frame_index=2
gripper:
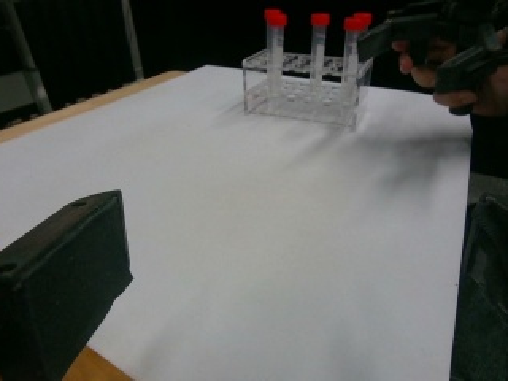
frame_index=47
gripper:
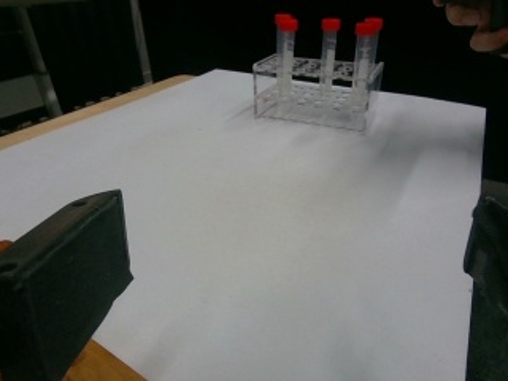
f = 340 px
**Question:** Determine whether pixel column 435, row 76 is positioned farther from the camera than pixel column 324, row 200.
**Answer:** Yes.

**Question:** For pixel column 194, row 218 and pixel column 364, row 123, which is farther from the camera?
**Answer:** Looking at pixel column 194, row 218 and pixel column 364, row 123, the one further back is pixel column 364, row 123.

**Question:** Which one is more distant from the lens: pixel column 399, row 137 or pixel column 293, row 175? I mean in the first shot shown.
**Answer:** Of the pair pixel column 399, row 137 and pixel column 293, row 175, the one farther out is pixel column 399, row 137.

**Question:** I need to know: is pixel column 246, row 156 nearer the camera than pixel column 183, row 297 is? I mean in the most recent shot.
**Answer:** No.

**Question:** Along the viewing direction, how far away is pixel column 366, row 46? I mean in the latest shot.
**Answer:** The distance between the lens and pixel column 366, row 46 is 0.421 meters.

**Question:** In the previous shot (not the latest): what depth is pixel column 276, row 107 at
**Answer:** Pixel column 276, row 107 is at a depth of 0.465 meters.

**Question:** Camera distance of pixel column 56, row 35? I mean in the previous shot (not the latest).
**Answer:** Seen from the camera, pixel column 56, row 35 lies at a depth of 2.031 meters.

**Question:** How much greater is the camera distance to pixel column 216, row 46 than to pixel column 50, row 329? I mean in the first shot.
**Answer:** Pixel column 216, row 46 sits deeper in the scene than pixel column 50, row 329, by 1.257 meters.

